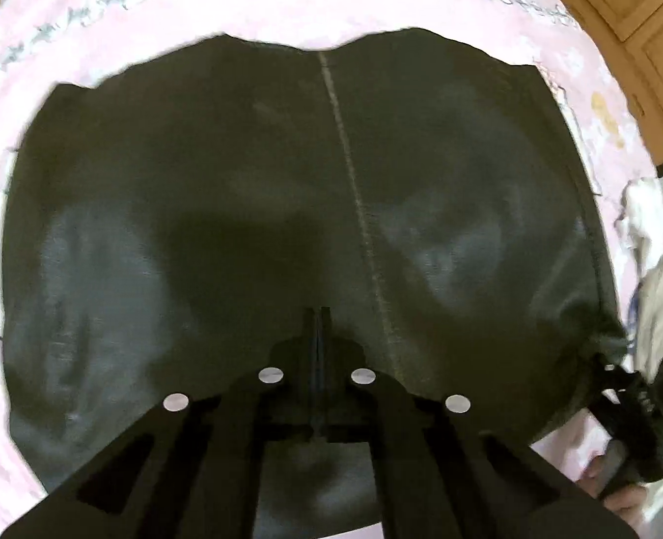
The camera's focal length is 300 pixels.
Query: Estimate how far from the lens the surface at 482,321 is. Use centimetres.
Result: It's 20.5 cm away.
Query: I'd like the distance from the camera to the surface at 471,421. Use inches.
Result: Somewhere near 2.5 in.
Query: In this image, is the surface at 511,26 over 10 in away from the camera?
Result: yes
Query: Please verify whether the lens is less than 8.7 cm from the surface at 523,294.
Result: no
